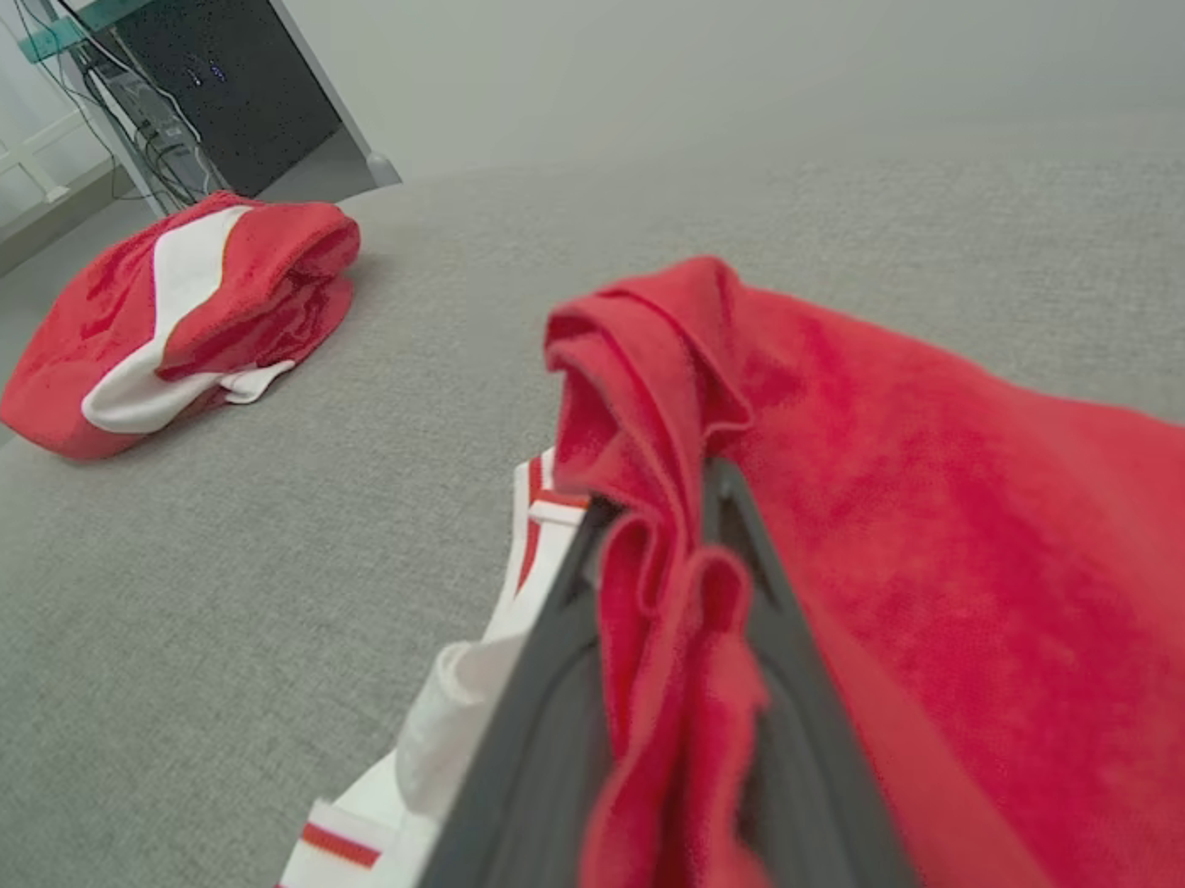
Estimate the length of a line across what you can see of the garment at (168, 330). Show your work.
Real size: about 18.3 cm
Opposite edges: (0, 417), (356, 233)
Size in pixels = sqrt((356 - 0)^2 + (417 - 233)^2) = 401 px
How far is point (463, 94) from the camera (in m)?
0.895
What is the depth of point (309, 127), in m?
2.035
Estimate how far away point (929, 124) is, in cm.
63.1
